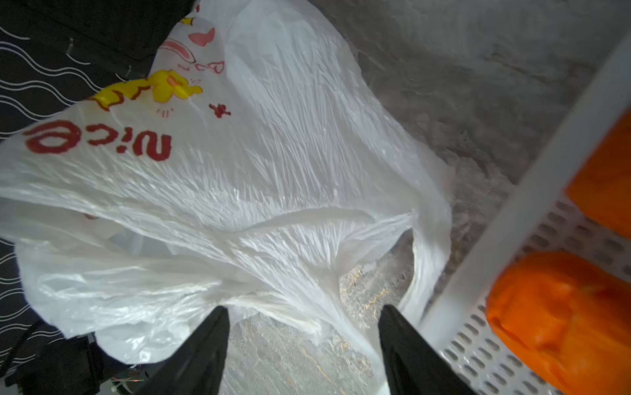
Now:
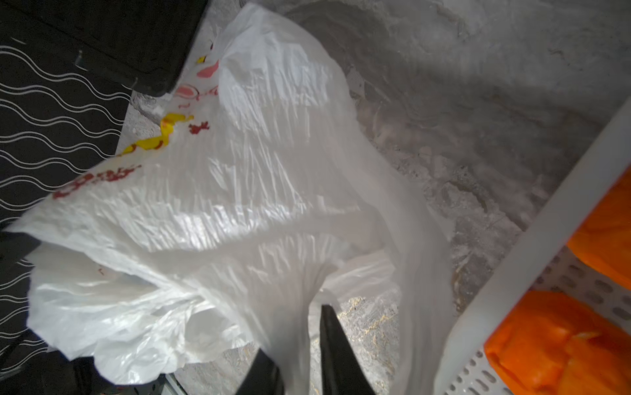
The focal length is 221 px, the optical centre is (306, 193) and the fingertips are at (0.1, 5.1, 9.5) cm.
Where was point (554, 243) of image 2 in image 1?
[552, 188]
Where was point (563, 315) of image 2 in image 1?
[566, 271]
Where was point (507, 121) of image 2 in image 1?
[508, 79]
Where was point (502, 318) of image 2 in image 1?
[498, 272]
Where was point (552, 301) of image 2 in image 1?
[555, 259]
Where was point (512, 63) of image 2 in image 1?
[513, 17]
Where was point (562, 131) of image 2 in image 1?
[568, 86]
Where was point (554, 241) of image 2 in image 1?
[553, 186]
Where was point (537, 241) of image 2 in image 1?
[534, 188]
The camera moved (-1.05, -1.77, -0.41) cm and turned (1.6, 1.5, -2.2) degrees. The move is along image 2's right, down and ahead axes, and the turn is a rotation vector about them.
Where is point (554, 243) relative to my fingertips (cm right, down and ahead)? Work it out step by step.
Match in image 1: (552, 188)
Lens distortion: small, but non-square pixels can throw off triangulation
Depth ~ 10.7 cm
Right of the camera ~ 12.1 cm
Down from the camera ~ 2.3 cm
Offset = (right, down, depth) - fingertips = (12.1, 2.3, 10.7) - (0.1, 5.1, 9.5) = (12.0, -2.8, 1.2) cm
If I closed now, would that point be between the fingertips? no
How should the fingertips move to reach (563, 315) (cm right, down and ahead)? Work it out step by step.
Match in image 1: (566, 271)
Lens distortion: small, but non-square pixels can throw off triangulation
Depth ~ 13.4 cm
Right of the camera ~ 15.6 cm
Down from the camera ~ 6.9 cm
Offset = (right, down, depth) - fingertips = (15.6, 6.9, 13.4) - (0.1, 5.1, 9.5) = (15.5, 1.8, 3.9) cm
If I closed now, would that point be between the fingertips? no
